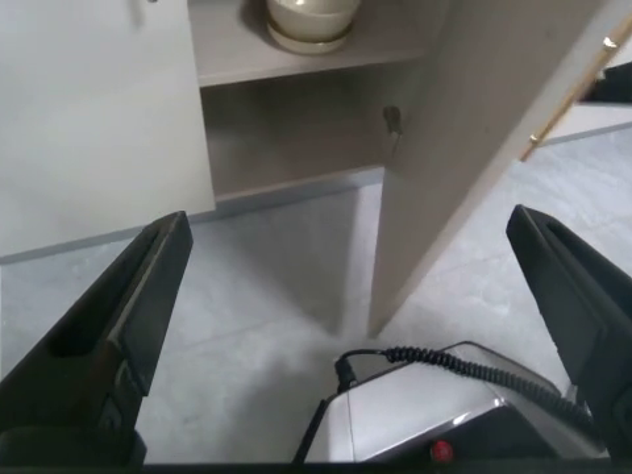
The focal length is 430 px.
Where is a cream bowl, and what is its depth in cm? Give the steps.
Position in the image: (314, 20)
Endpoints: (274, 21), (350, 21)
Apparent size = 350 − 274 = 76 px
True size ≈ 11.2 cm
Distance from the camera = focal length × true size / apparent size = 430 × 11.2 / 76 = 63.4 cm
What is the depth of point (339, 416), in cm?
60.7
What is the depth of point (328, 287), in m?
0.939
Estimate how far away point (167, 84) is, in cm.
57.6
